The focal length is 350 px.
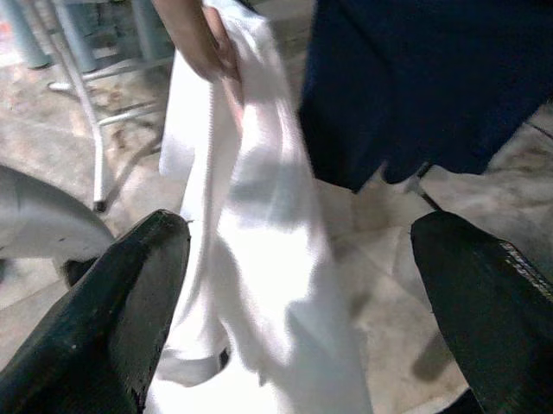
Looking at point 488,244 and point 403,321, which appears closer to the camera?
point 488,244

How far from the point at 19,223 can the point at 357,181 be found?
0.476 m

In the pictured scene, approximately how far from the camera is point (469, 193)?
1.056 metres

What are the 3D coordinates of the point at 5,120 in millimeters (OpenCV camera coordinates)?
(-895, -276, 1147)

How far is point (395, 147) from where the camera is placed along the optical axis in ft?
1.782

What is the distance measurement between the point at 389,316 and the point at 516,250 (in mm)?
863

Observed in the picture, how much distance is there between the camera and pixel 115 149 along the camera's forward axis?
3.493ft

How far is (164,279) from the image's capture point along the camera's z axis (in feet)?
0.263

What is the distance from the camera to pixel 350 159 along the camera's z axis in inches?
21.81

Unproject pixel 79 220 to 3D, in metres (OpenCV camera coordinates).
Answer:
(-0.244, 0.021, 0.432)

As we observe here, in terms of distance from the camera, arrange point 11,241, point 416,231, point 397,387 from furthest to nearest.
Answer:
point 397,387 → point 11,241 → point 416,231

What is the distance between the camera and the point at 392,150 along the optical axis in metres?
0.546

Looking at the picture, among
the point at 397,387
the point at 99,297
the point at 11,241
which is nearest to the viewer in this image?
the point at 99,297

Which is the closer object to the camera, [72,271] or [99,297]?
[99,297]

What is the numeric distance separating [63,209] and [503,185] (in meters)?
1.182

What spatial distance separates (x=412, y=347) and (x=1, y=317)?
1009 mm

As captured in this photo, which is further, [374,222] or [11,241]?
[374,222]

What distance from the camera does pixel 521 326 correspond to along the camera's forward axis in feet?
0.197

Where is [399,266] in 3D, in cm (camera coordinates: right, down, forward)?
(32.9, 16.9, 91.9)

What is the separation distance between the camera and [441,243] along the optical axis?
8.3 cm

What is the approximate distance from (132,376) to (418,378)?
2.963 feet

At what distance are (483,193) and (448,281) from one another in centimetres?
114.9

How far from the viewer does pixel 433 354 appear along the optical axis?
828mm
